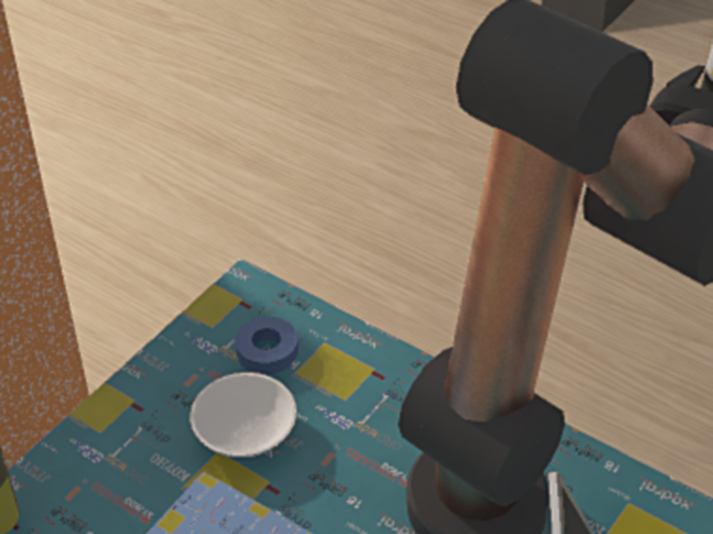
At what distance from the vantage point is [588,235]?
8.656ft

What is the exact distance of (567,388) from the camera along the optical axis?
7.786 ft

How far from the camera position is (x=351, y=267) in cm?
258.9

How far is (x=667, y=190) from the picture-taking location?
1.120 m

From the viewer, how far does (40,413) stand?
2045mm

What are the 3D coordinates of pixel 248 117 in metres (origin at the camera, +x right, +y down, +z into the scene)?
(-0.225, -0.313, 2.915)

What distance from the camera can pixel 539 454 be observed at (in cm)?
127.4

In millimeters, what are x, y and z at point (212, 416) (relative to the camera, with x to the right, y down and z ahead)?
(-148, 154, 1453)

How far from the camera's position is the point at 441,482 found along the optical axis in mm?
1320

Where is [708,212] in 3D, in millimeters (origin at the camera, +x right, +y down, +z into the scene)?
(273, -43, 1112)

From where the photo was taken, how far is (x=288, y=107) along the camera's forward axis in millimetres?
2935

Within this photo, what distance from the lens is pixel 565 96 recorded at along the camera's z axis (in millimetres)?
1022
